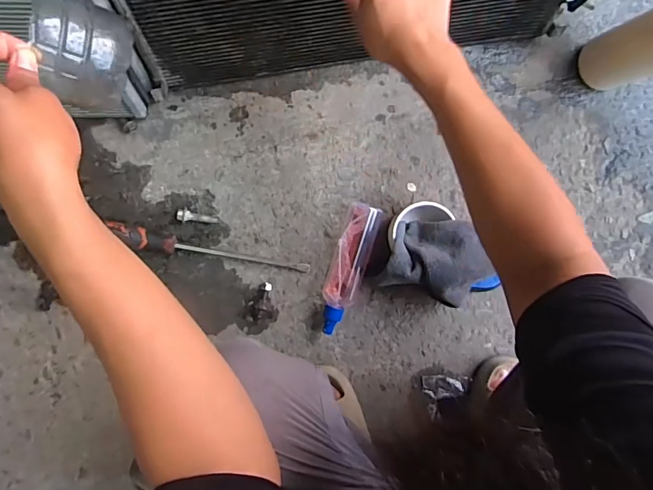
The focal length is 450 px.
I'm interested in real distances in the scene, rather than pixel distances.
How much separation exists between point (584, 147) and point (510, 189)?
444 mm

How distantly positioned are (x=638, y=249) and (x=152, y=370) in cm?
73.5

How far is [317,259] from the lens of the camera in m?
0.660

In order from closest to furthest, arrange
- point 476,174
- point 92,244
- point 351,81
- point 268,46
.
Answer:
1. point 92,244
2. point 476,174
3. point 268,46
4. point 351,81

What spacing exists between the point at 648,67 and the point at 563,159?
15.4 cm

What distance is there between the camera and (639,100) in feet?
2.245

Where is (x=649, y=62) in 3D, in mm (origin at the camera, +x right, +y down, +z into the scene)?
(429, -243, 591)

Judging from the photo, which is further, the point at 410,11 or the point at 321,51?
the point at 321,51

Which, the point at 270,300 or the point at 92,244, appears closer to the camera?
the point at 92,244

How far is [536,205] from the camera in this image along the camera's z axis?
32.9cm

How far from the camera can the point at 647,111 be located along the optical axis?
2.263 feet

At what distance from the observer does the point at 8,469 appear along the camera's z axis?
64.1cm

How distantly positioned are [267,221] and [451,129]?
0.347m

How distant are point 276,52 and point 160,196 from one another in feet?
0.832

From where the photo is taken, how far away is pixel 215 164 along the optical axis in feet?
2.098

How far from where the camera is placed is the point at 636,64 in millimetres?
606

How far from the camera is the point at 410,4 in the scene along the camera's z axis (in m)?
0.368

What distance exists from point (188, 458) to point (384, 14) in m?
0.357

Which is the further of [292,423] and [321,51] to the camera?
[321,51]

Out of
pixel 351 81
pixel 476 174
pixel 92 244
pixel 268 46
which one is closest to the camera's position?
pixel 92 244

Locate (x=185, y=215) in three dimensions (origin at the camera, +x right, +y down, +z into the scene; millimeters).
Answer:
(-193, -40, 623)

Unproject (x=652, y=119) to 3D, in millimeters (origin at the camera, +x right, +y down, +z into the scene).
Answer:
(508, -195, 692)

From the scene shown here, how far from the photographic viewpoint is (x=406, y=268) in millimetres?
593
